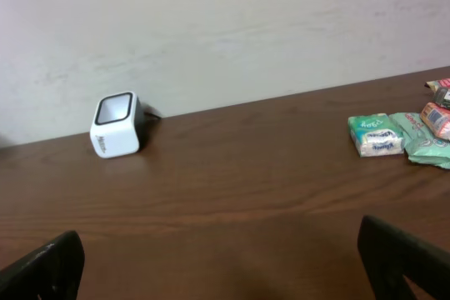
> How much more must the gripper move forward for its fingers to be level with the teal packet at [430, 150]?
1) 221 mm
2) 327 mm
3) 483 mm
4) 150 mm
1)
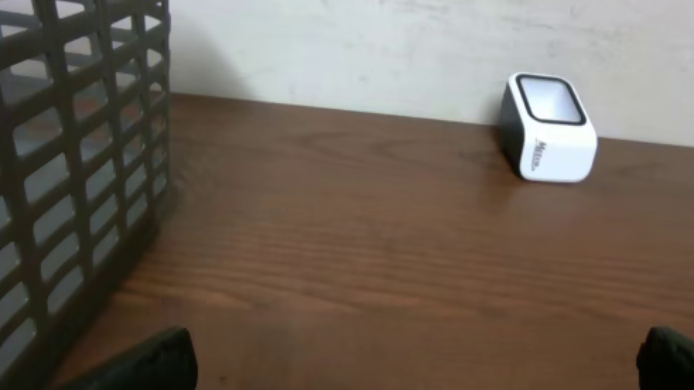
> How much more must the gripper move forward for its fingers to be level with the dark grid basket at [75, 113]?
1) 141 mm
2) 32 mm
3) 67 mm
1)
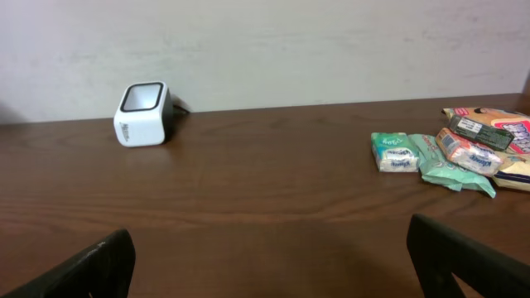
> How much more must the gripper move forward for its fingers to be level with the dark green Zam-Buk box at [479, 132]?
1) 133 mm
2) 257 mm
2)
